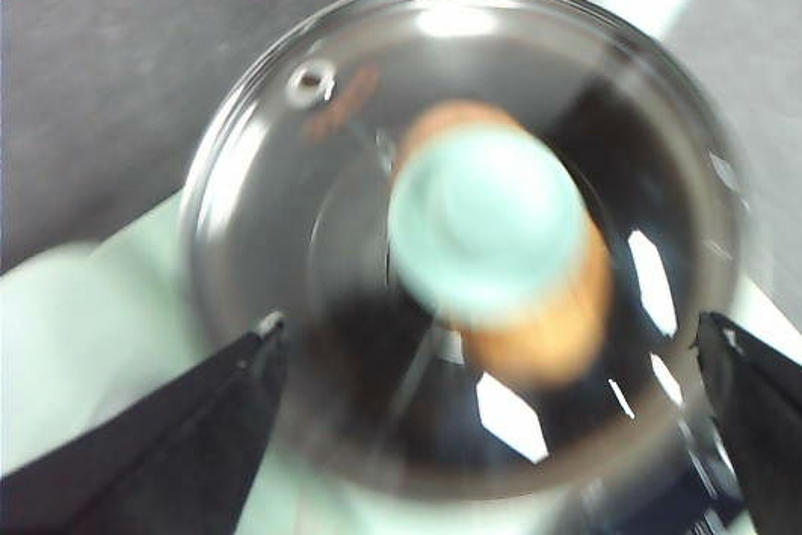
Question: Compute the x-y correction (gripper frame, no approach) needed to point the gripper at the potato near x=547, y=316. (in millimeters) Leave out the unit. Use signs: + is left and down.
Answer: (-14, 38)

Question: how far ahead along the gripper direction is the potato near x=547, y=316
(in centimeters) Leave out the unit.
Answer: 6.8

